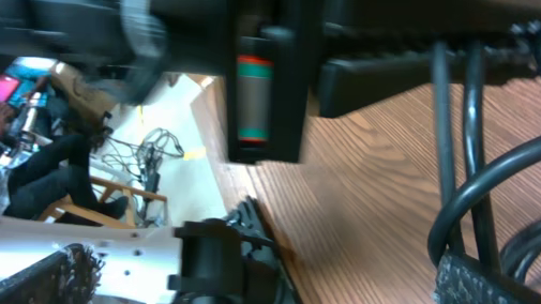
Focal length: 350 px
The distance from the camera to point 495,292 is 7.3cm.
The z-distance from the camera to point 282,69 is 9.3cm.
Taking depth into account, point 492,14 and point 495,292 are 7.0cm apart.
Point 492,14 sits 9.1cm from the camera.
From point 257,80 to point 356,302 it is 35.2cm.
